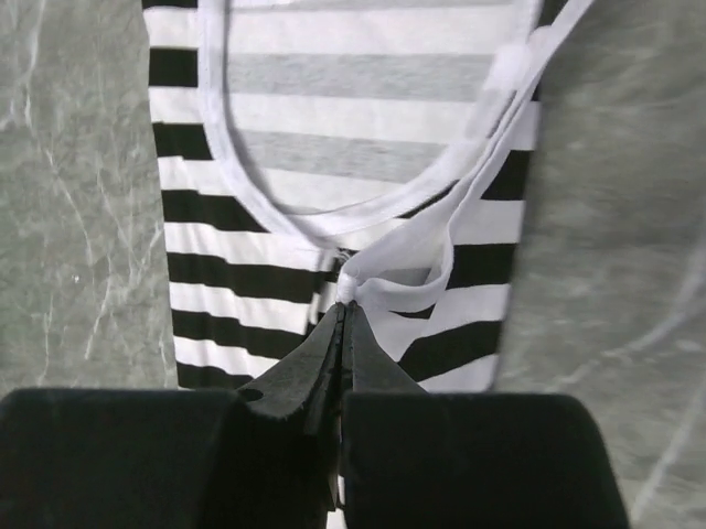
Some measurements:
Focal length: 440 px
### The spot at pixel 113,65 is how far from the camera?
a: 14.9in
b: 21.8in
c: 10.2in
c

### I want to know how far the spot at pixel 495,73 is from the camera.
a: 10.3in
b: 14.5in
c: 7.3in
c

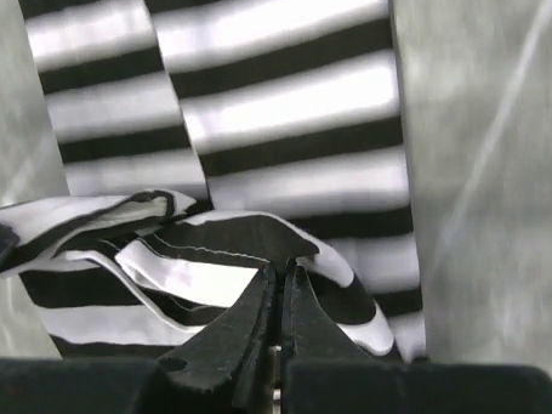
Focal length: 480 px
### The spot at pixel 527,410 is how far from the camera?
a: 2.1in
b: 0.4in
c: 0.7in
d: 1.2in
d

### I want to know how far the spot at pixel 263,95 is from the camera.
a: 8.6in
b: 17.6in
a

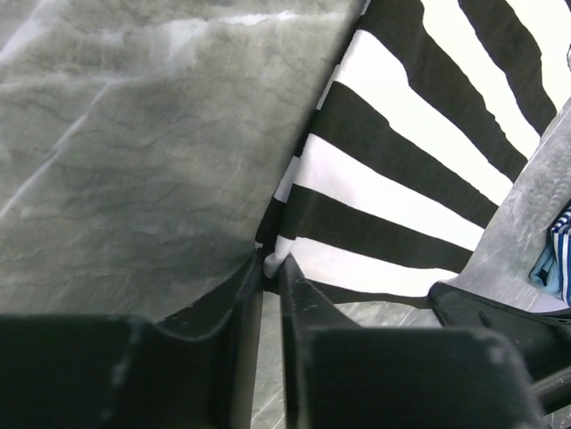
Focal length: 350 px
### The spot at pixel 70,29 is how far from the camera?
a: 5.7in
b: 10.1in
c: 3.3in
c

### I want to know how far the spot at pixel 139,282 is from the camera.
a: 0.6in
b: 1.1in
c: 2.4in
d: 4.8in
d

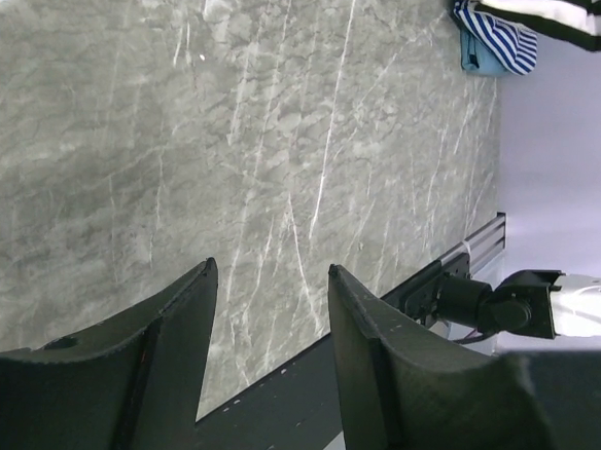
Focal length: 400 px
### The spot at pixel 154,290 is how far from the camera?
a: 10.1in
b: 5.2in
a

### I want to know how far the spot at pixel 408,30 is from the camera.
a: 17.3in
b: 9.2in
a

